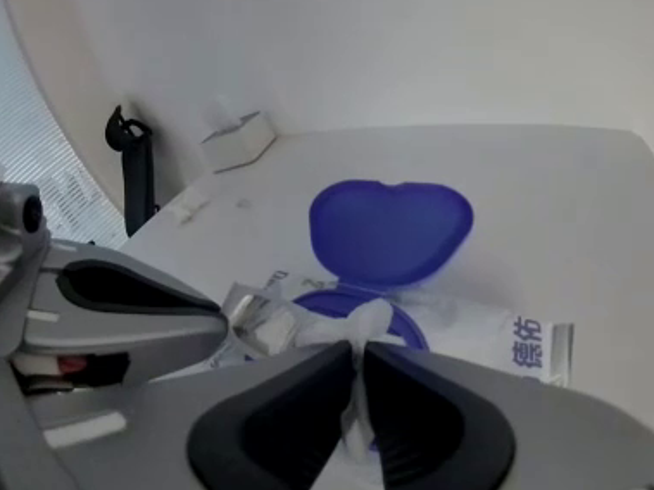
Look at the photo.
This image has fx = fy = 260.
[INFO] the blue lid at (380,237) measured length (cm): 10
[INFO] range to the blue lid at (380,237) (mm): 165
